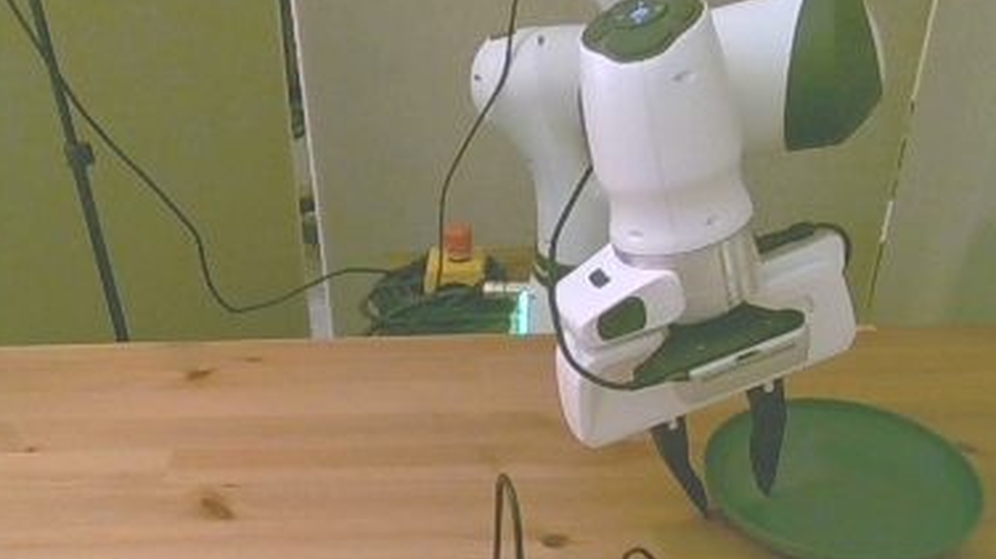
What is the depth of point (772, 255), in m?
0.661
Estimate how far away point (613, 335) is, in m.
0.629
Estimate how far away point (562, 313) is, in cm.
65.4
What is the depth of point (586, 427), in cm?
67.2
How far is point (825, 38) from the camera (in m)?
0.605
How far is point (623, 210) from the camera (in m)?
0.612
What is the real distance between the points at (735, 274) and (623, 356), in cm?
8.2
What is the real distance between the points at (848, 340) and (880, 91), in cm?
15.7
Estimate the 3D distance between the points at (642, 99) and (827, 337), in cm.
22.3
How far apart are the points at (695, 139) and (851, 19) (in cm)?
13.1
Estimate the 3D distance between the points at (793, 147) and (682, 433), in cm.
19.5
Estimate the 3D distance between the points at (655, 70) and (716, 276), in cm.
12.7
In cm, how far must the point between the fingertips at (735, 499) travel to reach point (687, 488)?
5.1
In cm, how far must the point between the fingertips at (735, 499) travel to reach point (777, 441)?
5.7
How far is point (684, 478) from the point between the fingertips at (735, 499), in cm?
5.8
